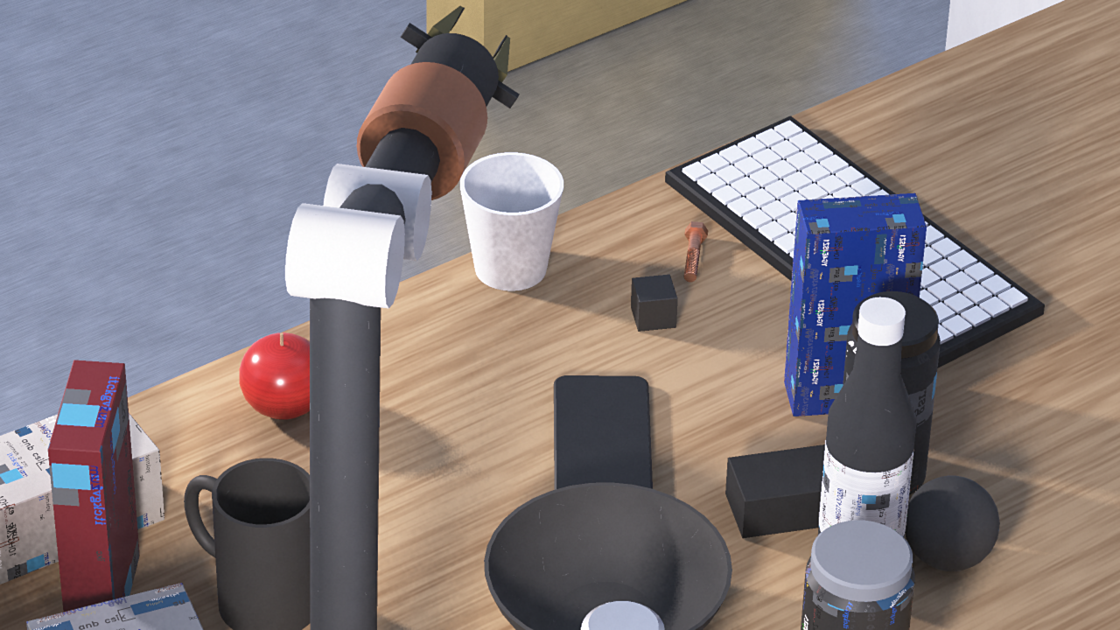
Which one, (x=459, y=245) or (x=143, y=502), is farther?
(x=459, y=245)

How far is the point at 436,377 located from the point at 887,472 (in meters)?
0.403

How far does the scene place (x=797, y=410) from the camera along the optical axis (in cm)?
263.7

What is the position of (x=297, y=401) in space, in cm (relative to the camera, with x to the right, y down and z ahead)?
(-19.0, 6.2, 259.7)

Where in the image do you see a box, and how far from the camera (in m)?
(94, 486), 2.350 m

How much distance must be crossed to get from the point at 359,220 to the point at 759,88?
2.328 meters

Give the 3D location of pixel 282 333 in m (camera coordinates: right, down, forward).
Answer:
(-0.201, 0.014, 2.596)

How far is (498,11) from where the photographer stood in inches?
167.19

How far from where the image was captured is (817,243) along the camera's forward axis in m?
2.539

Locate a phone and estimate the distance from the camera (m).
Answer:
(602, 430), 2.612 m

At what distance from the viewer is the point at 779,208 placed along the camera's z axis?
110.56 inches

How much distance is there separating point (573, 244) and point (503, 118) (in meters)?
1.461

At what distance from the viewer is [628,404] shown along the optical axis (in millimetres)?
2636

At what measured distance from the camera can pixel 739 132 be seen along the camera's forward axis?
423.0 centimetres

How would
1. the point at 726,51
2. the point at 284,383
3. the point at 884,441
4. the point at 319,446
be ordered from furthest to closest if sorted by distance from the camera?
1. the point at 726,51
2. the point at 284,383
3. the point at 884,441
4. the point at 319,446

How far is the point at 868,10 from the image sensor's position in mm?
4434

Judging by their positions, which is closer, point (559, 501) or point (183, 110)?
point (559, 501)

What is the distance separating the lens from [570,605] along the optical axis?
8.124ft

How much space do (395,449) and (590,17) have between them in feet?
5.935
